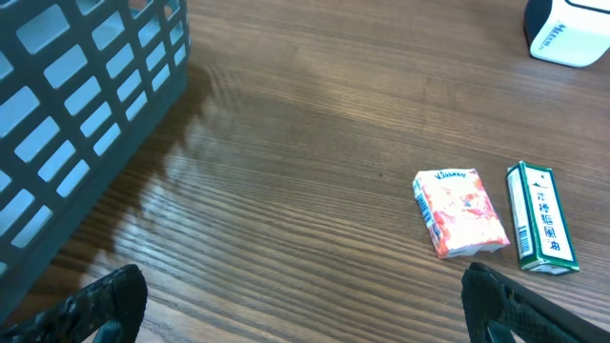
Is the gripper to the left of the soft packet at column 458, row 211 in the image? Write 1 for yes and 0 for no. 1
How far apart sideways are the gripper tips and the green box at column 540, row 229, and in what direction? 19.0 centimeters right
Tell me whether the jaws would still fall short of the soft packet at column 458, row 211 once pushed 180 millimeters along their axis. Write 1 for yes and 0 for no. 0
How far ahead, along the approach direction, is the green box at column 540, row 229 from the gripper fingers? 13.2 centimeters
